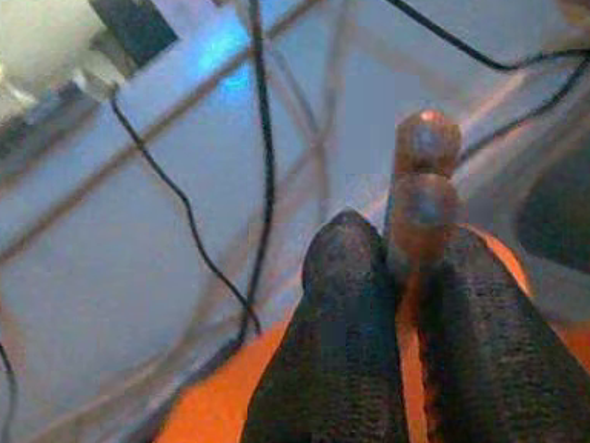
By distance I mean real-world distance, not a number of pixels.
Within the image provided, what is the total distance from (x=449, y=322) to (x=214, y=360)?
1.463ft

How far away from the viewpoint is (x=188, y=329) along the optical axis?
0.509 m

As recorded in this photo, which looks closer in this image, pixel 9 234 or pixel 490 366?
pixel 490 366

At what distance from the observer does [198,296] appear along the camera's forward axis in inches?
19.94

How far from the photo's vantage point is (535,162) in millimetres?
446

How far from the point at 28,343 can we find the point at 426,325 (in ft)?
1.583

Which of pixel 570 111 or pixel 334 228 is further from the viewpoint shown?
pixel 570 111

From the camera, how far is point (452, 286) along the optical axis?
0.077m

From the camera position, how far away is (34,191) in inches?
19.12

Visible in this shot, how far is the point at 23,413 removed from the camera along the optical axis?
0.507m

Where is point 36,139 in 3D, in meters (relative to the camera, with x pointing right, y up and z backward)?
(-0.183, 0.059, -0.455)

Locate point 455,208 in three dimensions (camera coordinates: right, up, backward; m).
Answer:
(0.019, 0.001, -0.073)

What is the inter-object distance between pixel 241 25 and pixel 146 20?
0.364 feet

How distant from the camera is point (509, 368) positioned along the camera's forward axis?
0.063 m

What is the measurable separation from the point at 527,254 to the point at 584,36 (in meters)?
0.272

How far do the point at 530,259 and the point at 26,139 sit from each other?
34.6cm

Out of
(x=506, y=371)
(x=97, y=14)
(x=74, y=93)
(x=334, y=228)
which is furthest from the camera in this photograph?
(x=97, y=14)

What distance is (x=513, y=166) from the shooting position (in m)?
0.464

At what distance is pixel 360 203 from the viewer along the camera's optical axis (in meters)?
0.522

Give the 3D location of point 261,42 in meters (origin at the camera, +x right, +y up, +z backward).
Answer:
(-0.025, 0.139, -0.482)

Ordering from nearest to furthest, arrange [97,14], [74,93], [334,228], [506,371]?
[506,371] < [334,228] < [74,93] < [97,14]

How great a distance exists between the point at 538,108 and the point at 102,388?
1.407ft

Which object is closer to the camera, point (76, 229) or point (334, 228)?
point (334, 228)
